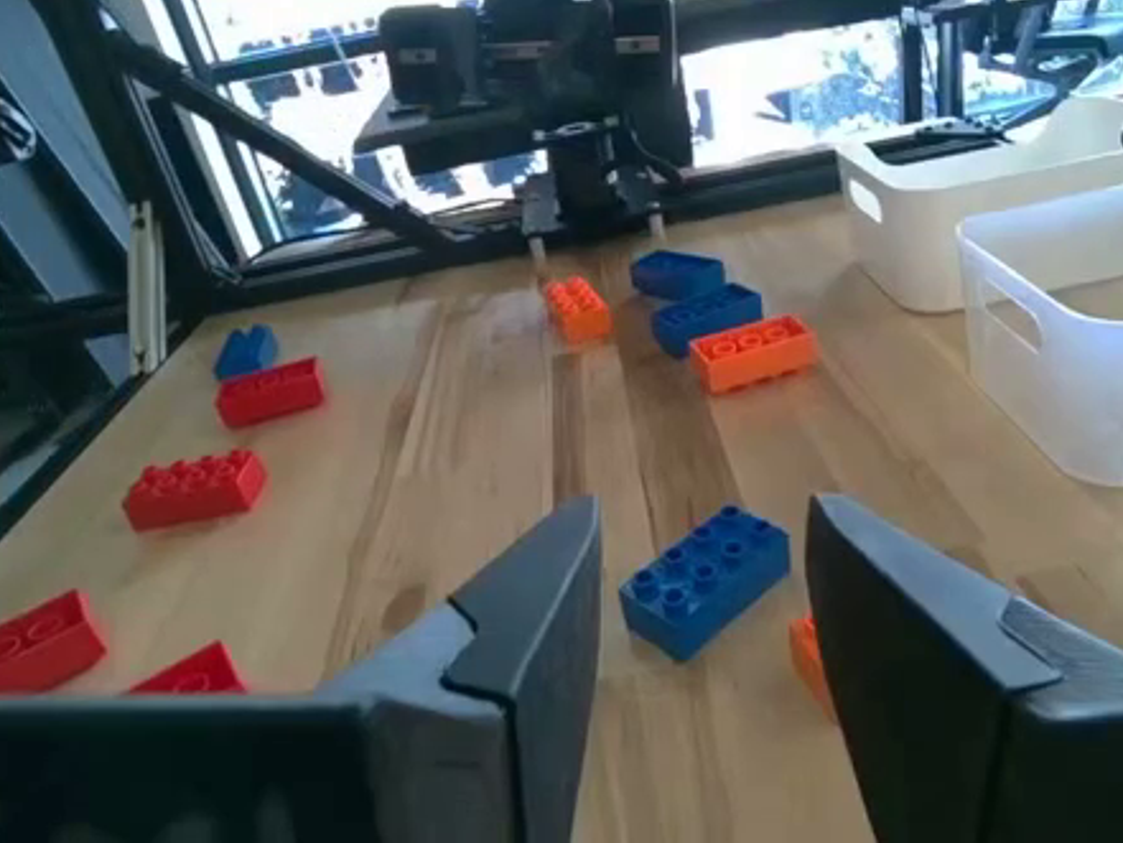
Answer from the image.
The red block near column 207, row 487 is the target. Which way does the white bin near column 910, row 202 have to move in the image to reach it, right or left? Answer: left
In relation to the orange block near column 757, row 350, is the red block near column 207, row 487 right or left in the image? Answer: left
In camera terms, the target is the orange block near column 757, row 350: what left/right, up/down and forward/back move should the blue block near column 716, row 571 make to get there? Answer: right by 37 millimeters; up by 89 millimeters; forward by 152 millimeters
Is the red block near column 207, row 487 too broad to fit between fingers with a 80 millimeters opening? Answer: no
